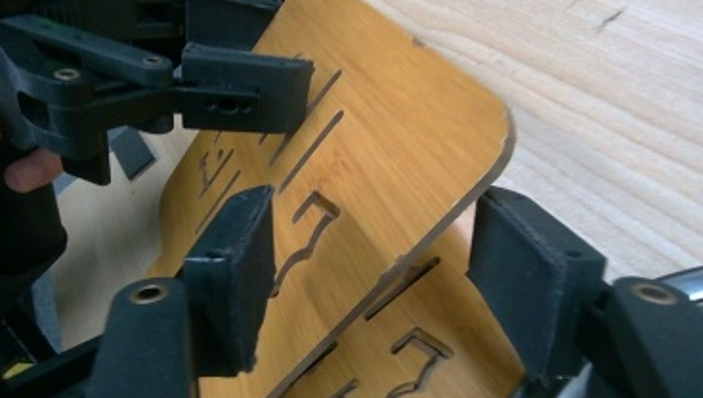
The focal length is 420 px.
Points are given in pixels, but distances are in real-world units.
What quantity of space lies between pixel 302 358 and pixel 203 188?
99 millimetres

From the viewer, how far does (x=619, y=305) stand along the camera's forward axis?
0.206 feet

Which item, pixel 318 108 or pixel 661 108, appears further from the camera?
pixel 661 108

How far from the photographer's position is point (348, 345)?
0.148 meters

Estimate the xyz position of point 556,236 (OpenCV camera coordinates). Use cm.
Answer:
(3.7, 0.7, 7.6)

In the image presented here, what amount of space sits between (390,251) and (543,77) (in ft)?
0.440

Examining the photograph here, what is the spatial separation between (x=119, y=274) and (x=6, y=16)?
0.460ft

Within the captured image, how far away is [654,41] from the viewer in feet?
0.585

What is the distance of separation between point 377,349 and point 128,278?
0.466 ft

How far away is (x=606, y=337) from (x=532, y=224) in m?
0.023

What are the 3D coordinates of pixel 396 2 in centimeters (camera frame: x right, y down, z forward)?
(2.7, -12.0, 25.2)

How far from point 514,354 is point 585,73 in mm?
126

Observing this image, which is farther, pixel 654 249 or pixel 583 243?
pixel 654 249

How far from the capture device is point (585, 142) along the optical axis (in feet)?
0.545

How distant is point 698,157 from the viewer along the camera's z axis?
14.9 centimetres

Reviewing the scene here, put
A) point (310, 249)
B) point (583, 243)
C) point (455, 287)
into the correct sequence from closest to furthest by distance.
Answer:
point (583, 243)
point (310, 249)
point (455, 287)

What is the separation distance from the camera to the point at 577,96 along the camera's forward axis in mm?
178

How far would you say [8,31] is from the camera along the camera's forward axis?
10.5 centimetres

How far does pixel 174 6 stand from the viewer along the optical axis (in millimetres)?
171

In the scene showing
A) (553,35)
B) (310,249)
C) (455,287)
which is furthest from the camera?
(553,35)

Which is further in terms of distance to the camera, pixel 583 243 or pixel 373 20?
pixel 373 20

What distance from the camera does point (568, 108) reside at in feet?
0.578

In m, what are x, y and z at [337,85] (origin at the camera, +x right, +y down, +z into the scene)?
(-0.005, -0.038, 0.137)
